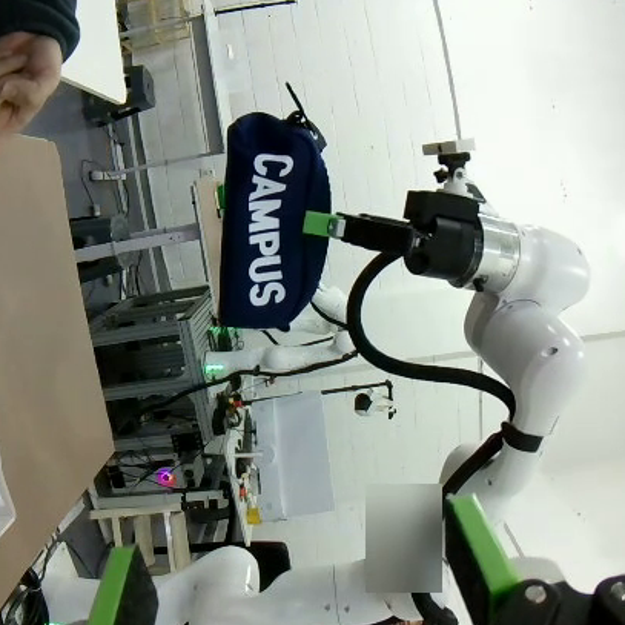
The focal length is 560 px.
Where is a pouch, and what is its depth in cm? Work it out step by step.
Location: (274, 224)
Edge pixels: (270, 329), (281, 118)
Span in pixels = √((281 − 270)² + (329 − 118)²) = 211 px
Real span ≈ 20.2 cm
Depth = focal length × real span ÷ span in pixels = 560 × 20.2 ÷ 211 = 53.6 cm
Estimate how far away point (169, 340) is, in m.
2.811
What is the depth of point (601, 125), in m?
3.625
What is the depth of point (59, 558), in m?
0.967
